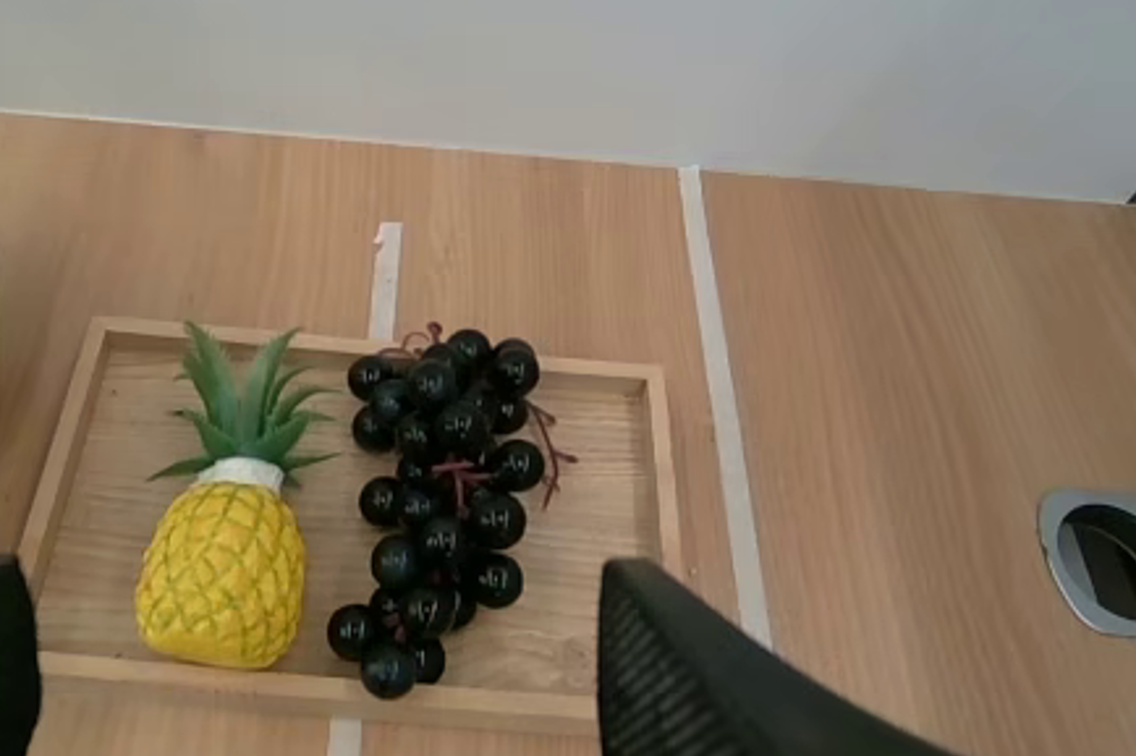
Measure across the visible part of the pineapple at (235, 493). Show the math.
True size ~ 12.0 cm
Opposite edges: (209, 661), (258, 354)
Apparent size = sqrt((258 - 209)**2 + (661 - 354)**2) = 311 px
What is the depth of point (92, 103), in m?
0.555
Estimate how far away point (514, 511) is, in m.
0.378
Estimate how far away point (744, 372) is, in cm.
49.1
